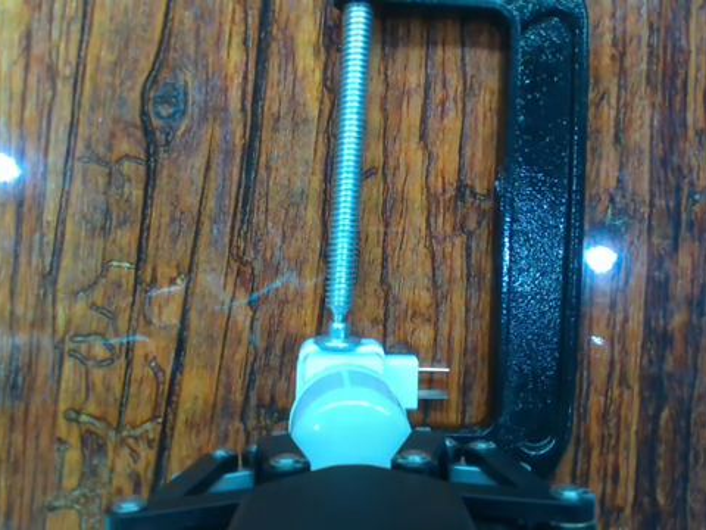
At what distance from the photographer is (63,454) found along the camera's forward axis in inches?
14.47

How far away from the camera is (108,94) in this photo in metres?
0.360

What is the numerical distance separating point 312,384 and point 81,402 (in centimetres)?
18.4

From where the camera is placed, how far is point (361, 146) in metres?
0.339

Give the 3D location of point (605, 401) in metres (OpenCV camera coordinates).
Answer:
(0.138, 0.074, 0.362)

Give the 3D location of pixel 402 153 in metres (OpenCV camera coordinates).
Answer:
(0.027, -0.060, 0.360)

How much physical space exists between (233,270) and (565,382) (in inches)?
7.37

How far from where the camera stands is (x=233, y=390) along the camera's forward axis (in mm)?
365

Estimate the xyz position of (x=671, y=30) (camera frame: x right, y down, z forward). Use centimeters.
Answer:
(17.2, -12.7, 35.7)

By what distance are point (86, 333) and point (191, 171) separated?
4.12 inches

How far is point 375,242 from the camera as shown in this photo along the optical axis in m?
0.362

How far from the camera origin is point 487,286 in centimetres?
36.2

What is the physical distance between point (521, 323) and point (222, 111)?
0.642ft

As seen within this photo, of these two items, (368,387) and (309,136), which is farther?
(309,136)

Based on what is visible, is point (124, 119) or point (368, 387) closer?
point (368, 387)

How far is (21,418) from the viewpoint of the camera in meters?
0.367

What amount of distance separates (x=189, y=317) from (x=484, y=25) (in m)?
0.224

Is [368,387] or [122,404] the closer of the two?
[368,387]

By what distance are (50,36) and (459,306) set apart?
26.3 cm

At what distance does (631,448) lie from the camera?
363mm

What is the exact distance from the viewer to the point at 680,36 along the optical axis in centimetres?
35.7
